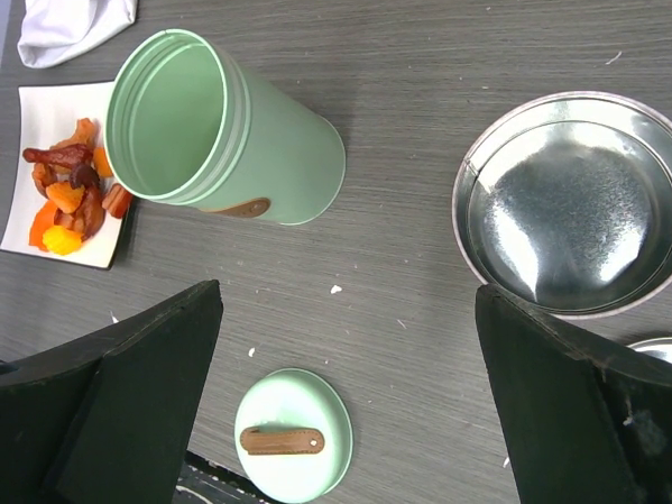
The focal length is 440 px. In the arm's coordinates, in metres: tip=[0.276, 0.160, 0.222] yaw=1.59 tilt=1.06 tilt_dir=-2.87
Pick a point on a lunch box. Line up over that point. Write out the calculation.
Lunch box: at (259, 156)
Spot straight below the gripper: (461, 295)
Gap right in the picture: about -0.101 m
Gap up in the picture: about 0.087 m
Picture right, in the arm's axes = (cos(yaw), sin(yaw)) = (cos(1.59), sin(1.59)) = (-0.019, 1.000)
Picture up, in the arm's axes = (-sin(yaw), cos(yaw)) = (-1.000, -0.019)
Move = gap right * picture right + gap up * picture up = -0.101 * (-0.019, 1.000) + 0.087 * (-1.000, -0.019) = (-0.085, -0.103) m
Goal = tip + move = (0.276, 0.160) + (-0.085, -0.103) = (0.191, 0.057) m
Distance to move = sqrt((-0.085)^2 + (-0.103)^2) = 0.134 m
Already lined up (within 0.02 m)? 0.134 >= 0.02, so no
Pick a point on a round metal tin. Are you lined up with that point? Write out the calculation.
Round metal tin: at (578, 205)
Spot straight below the gripper: (461, 295)
Gap right in the picture: about 0.084 m
Gap up in the picture: about 0.060 m
Picture right, in the arm's axes = (cos(yaw), sin(yaw)) = (cos(1.59), sin(1.59)) = (-0.019, 1.000)
Picture up, in the arm's axes = (-sin(yaw), cos(yaw)) = (-1.000, -0.019)
Move = gap right * picture right + gap up * picture up = 0.084 * (-0.019, 1.000) + 0.060 * (-1.000, -0.019) = (-0.062, 0.083) m
Goal = tip + move = (0.276, 0.160) + (-0.062, 0.083) = (0.214, 0.243) m
Distance to move = sqrt((-0.062)^2 + 0.083^2) = 0.104 m
Lined up (within 0.02 m)? 0.104 >= 0.02, so no
